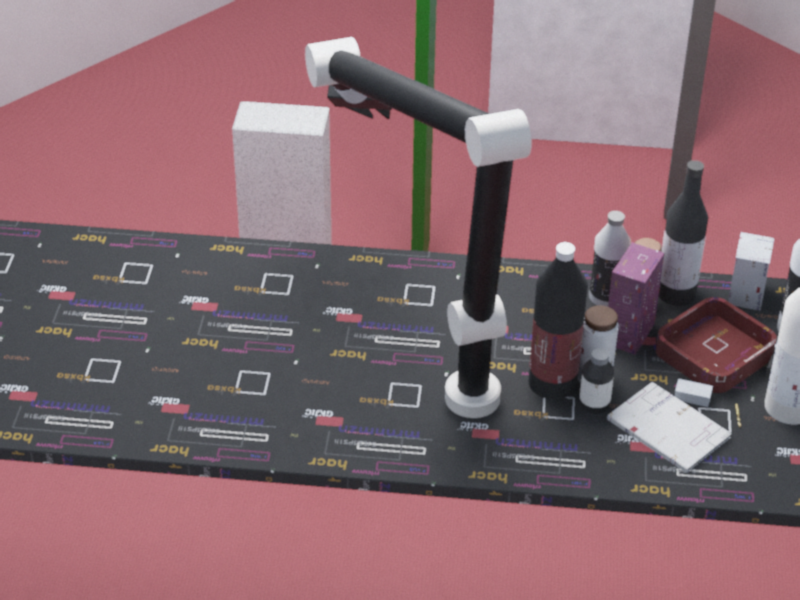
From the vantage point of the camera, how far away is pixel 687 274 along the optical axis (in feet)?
10.499

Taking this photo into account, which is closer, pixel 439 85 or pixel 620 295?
pixel 620 295

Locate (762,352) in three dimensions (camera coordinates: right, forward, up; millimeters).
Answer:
(651, 3094, -94)

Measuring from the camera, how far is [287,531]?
406.5 centimetres

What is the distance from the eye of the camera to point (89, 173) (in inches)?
201.24

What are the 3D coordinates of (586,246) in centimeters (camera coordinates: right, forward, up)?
(52.8, 487.9, 15.2)

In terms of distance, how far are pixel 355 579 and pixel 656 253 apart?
4.140ft

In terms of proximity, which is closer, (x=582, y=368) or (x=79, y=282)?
(x=582, y=368)

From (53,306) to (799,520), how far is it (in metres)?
1.409

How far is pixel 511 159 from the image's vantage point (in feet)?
8.610

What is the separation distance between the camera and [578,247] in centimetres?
487.5

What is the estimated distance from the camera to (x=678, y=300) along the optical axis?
127.61 inches

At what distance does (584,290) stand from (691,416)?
1.019ft

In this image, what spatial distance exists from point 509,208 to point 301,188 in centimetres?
101.3

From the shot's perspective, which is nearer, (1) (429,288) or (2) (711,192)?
(1) (429,288)

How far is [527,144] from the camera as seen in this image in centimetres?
260.3

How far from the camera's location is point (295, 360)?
123.00 inches

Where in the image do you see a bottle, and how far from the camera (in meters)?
[607, 257], 3.165 meters

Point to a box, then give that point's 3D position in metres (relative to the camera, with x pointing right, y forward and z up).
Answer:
(635, 295), at (0.418, 3.059, 0.008)
